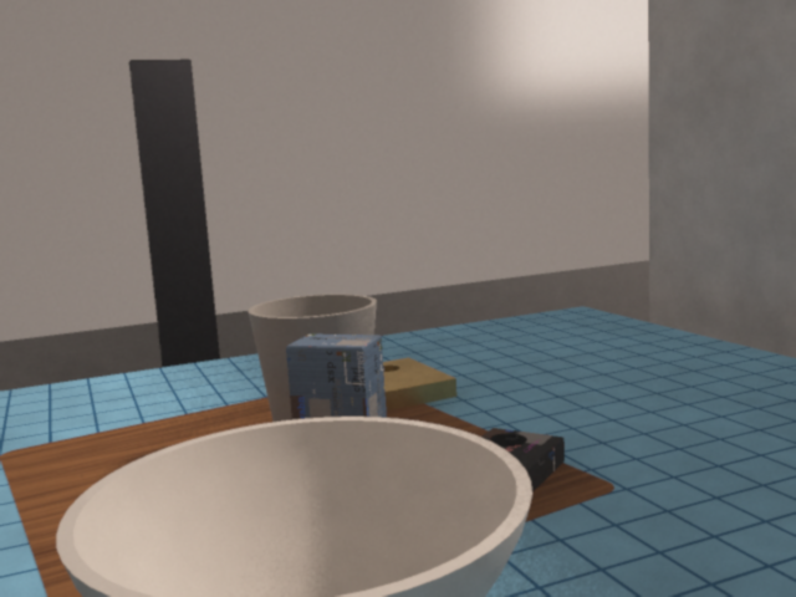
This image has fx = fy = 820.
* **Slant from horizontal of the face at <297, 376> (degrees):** 90 degrees
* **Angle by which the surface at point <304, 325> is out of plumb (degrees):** 7 degrees
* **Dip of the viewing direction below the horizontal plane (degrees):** 10 degrees
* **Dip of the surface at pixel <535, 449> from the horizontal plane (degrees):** 0 degrees
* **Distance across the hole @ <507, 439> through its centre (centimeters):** 2.2 cm
